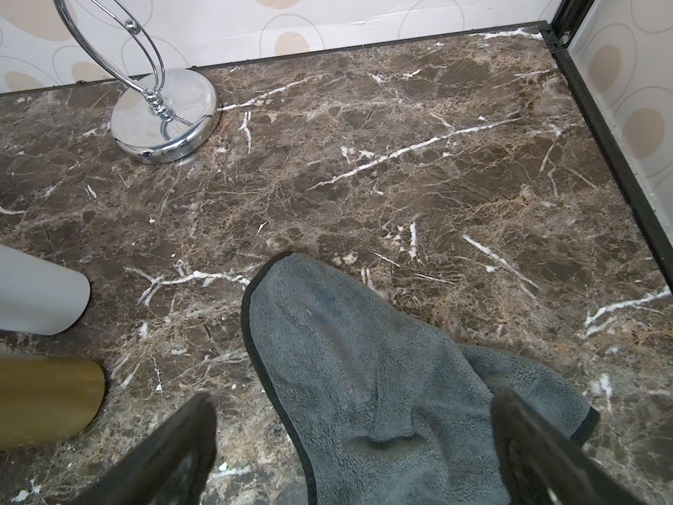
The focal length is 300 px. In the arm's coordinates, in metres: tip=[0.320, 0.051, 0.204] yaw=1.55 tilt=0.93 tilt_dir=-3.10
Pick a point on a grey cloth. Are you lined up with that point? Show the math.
Grey cloth: at (379, 396)
Spot straight below the gripper: (371, 399)
Gap right in the image: about 0.007 m
Gap up in the image: about 0.002 m
Image right, in the arm's axes = (cos(yaw), sin(yaw)) = (cos(1.55), sin(1.55)) = (0.021, 1.000)
Image up, in the arm's axes = (-sin(yaw), cos(yaw)) = (-1.000, 0.021)
Move = gap right * image right + gap up * image up = 0.007 * (0.021, 1.000) + 0.002 * (-1.000, 0.021) = (-0.002, 0.007) m
Target = tip + move = (0.320, 0.051) + (-0.002, 0.007) = (0.318, 0.058) m
Distance to move = sqrt((-0.002)^2 + 0.007^2) = 0.007 m
Lined up (within 0.02 m)? 0.007 < 0.02, so yes
